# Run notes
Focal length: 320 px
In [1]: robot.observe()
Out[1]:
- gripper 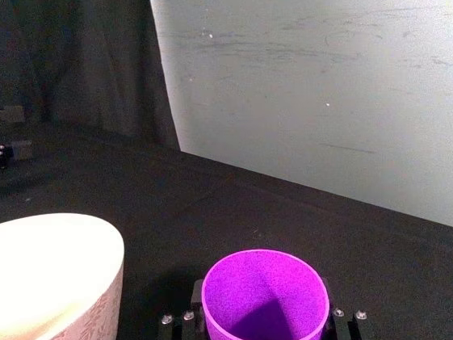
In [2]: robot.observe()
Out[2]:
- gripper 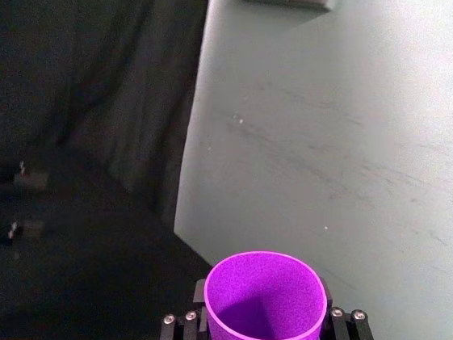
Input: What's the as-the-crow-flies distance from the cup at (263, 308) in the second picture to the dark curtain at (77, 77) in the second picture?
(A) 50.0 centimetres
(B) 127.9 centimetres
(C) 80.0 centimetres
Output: (C)
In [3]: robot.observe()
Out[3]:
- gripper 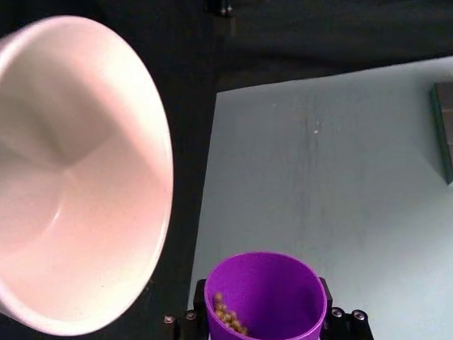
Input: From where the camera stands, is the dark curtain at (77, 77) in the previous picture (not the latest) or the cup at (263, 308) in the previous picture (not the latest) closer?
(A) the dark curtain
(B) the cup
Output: (B)
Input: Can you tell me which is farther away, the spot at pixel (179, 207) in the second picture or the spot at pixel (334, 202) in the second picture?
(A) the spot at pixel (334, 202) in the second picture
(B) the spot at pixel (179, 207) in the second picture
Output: (B)
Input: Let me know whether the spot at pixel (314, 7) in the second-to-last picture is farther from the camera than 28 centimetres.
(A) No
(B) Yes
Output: (B)
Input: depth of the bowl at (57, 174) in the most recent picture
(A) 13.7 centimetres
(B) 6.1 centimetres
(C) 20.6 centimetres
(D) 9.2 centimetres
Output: (C)
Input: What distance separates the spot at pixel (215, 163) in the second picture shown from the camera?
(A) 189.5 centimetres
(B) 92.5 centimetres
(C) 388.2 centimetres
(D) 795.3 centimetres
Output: (B)
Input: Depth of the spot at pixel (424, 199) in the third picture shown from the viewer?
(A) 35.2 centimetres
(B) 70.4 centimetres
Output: (B)
